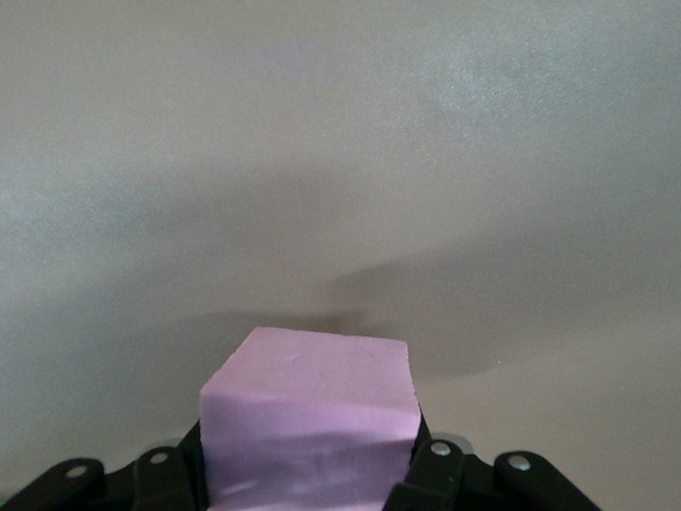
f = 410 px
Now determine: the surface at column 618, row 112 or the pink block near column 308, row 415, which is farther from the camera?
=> The surface at column 618, row 112
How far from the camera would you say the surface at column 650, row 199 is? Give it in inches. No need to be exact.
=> Roughly 9 in
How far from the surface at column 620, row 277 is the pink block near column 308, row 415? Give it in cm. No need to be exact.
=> Roughly 20 cm
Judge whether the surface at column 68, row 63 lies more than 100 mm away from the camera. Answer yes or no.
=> Yes
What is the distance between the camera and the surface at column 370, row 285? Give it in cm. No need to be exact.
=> Roughly 22 cm
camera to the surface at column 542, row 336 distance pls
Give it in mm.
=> Roughly 235 mm
